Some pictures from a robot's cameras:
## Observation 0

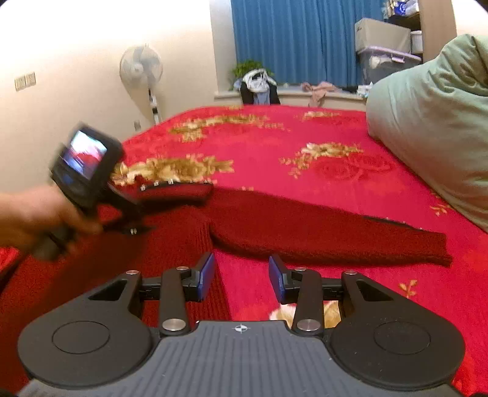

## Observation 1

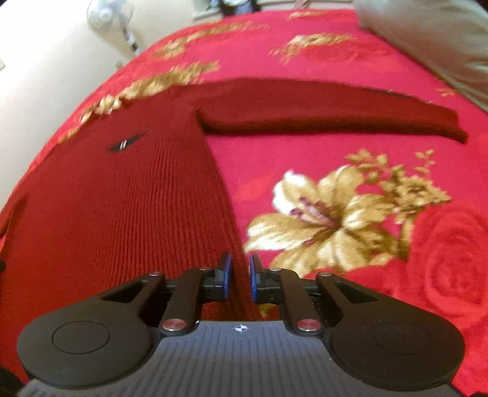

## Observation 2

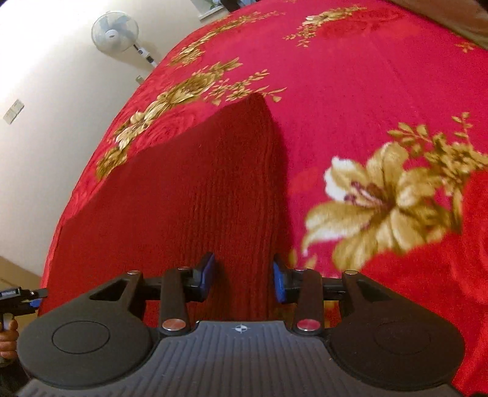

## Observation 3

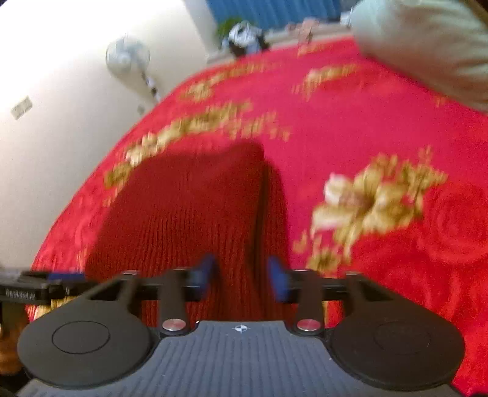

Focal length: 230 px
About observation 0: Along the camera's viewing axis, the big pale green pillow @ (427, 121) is 39.3 cm out.
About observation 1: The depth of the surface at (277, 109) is 28.3 cm.
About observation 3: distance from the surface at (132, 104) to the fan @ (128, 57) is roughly 49.3 cm
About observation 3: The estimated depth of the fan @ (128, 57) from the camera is 152.5 cm.
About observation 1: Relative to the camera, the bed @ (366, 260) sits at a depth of 16.2 cm.
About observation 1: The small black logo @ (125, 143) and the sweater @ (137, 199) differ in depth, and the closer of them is the sweater.
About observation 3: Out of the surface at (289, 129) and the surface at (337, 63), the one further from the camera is the surface at (337, 63).
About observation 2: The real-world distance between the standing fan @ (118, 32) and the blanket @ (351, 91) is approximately 202.1 cm.
